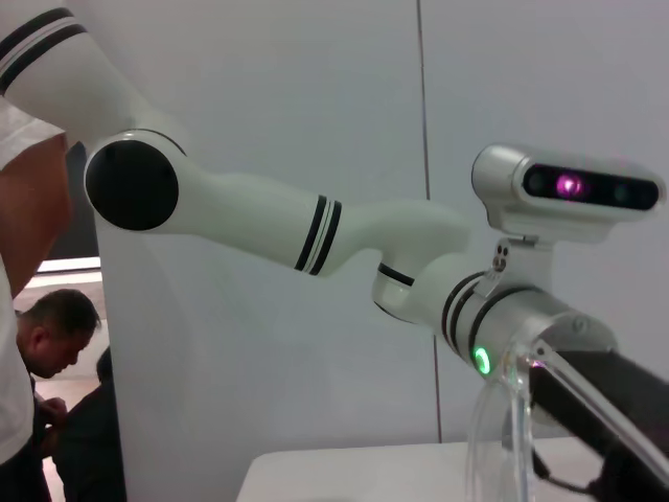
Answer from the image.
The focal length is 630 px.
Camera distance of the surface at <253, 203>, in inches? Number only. 16.0
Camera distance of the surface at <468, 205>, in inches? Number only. 27.8
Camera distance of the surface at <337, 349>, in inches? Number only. 28.5
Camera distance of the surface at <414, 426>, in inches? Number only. 29.2
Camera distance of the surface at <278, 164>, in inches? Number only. 27.3
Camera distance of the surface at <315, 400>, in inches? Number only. 28.8
